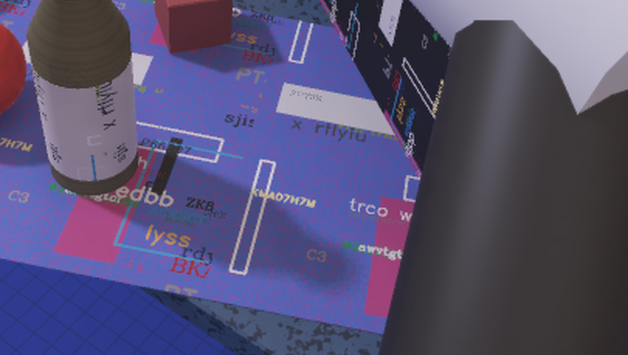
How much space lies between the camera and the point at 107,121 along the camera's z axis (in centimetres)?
51.3

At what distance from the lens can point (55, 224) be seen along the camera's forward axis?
0.544m

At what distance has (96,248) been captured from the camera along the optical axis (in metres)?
0.537

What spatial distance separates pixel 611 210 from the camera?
0.682ft

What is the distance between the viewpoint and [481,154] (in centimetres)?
21.5

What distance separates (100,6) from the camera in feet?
1.526

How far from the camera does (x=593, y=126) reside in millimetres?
209
